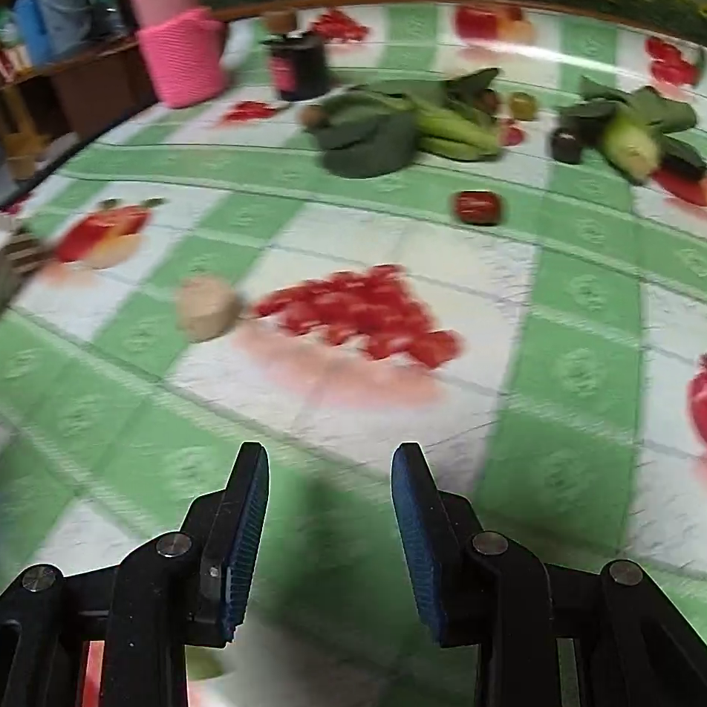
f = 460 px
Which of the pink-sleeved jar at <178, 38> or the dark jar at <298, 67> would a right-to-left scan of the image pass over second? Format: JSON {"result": "the pink-sleeved jar"}
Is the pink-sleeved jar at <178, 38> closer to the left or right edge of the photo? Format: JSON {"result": "left"}
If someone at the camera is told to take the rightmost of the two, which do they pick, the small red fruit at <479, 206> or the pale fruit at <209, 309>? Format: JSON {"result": "the small red fruit"}
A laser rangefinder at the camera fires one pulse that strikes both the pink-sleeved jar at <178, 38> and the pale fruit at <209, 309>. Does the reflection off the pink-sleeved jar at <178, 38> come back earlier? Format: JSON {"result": "no"}
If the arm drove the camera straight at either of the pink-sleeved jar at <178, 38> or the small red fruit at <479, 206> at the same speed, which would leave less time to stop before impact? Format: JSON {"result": "the small red fruit"}
